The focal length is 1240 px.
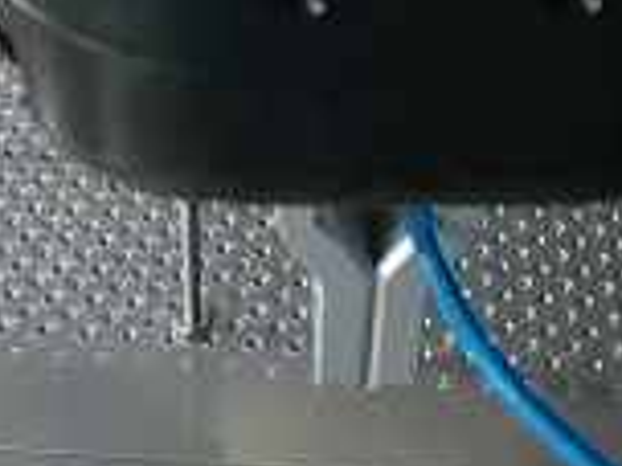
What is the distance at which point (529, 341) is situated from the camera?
0.59 metres

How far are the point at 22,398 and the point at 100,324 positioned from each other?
0.176ft

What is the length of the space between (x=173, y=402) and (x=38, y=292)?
3.75 inches

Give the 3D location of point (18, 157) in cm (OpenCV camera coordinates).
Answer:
(-15.7, -4.1, 66.5)

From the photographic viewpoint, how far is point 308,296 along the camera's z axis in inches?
23.83

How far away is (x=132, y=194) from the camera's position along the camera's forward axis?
65.0 centimetres

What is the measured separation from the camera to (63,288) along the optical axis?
60.2cm

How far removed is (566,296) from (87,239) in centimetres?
24.0

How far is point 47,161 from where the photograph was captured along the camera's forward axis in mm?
665

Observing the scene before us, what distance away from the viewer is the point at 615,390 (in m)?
0.58

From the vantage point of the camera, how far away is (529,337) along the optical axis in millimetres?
596

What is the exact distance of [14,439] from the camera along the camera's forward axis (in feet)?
1.77

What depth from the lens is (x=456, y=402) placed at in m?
0.57

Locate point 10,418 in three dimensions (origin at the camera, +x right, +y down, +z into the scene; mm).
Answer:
(-134, 83, 547)

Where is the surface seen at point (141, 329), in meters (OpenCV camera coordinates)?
(-0.081, 0.046, 0.587)
